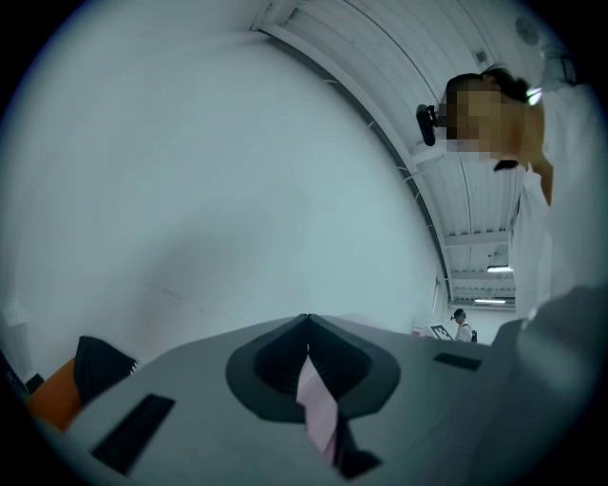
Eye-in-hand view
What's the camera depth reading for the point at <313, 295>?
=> 23.4 in
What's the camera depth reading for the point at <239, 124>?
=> 18.6 in
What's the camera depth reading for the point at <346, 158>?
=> 32.2 in
